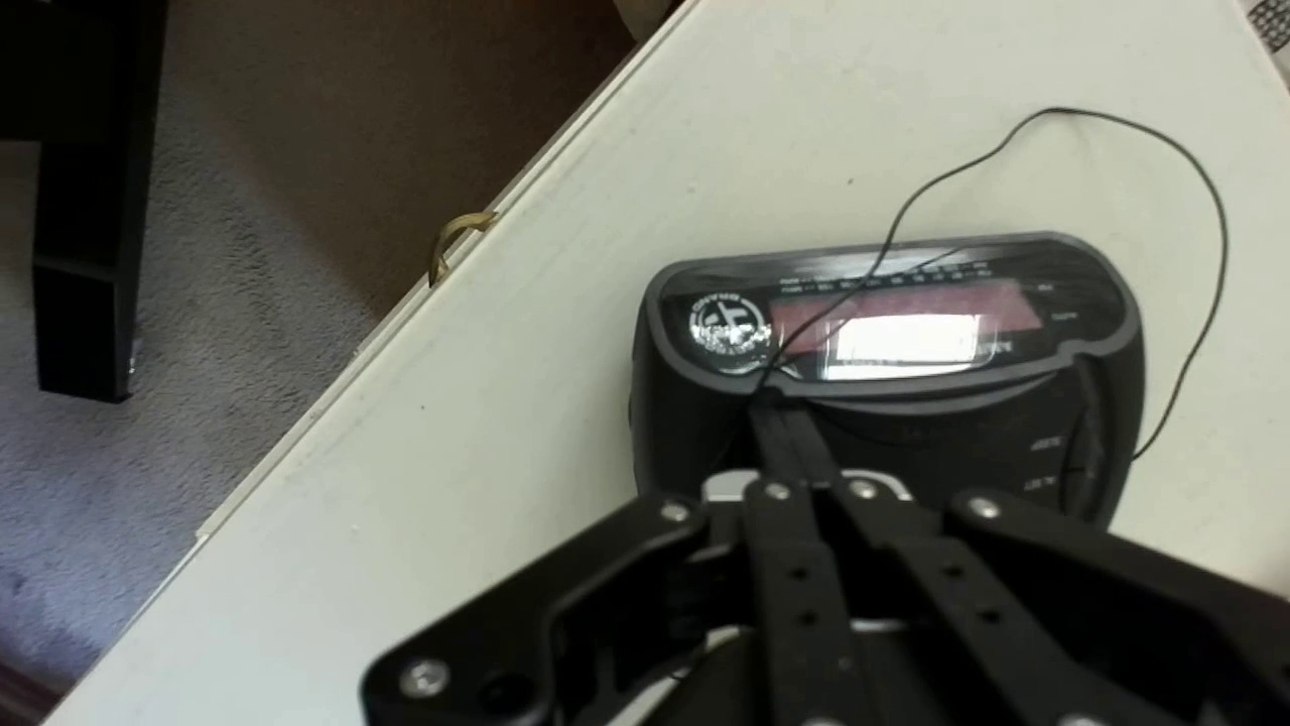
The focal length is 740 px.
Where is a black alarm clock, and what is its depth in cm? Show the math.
Position in the image: (955, 356)
Edge pixels: (634, 347), (1143, 384)
Size in the image = √((1143 - 634)² + (384 - 347)²) = 510 px
Real size ≈ 13.5 cm
Distance from the camera = focal length × real size / size in the image = 740 × 13.5 / 510 = 19.6 cm
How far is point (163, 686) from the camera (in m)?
0.216
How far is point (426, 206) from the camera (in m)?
0.822
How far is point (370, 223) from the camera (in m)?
0.818
